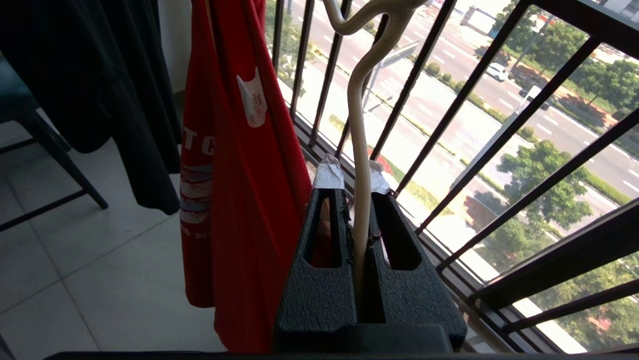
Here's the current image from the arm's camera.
Q1. For this image, determine the depth of point <511, 130>. Answer in millimetres.
A1. 739

Q2. How far would I have to move to get from point <511, 130> to point <421, 224> in a straight line in millimetres?
A2. 452

Q3. Need depth of point <421, 224> from the camera. Answer in millimetres.
A3. 1094

Q4. What's the depth of point <158, 276> in this frame in millimetres?
A4. 898

Q5. Tell me the distance between point <517, 294> and point <158, 276>. Answer in millimetres.
A5. 1029

